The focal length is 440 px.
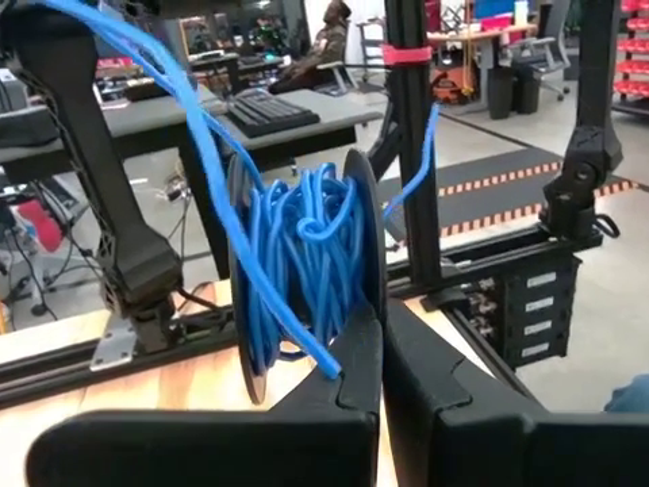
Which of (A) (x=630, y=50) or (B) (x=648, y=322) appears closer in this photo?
(B) (x=648, y=322)

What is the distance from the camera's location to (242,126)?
961 millimetres

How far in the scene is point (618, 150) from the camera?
589 mm

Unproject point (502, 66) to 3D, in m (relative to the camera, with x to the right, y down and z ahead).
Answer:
(1.564, -1.550, 3.785)

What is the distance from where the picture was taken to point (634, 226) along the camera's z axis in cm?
207.1

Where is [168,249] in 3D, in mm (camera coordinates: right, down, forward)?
(-184, 7, 526)

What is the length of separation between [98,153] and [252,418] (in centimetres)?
48.6

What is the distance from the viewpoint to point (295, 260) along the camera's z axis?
115 mm

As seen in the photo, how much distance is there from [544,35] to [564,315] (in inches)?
162.64

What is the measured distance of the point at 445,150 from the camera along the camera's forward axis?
3.53m

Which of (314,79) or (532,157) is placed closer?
(532,157)

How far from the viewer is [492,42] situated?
155.48 inches

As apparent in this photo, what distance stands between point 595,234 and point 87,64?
0.68 meters

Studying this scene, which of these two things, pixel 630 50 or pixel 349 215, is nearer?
pixel 349 215

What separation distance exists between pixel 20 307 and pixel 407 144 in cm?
243.0

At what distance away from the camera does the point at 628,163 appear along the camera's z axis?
2697 mm

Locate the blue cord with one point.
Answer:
(304, 250)

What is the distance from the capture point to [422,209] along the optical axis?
1.798 ft
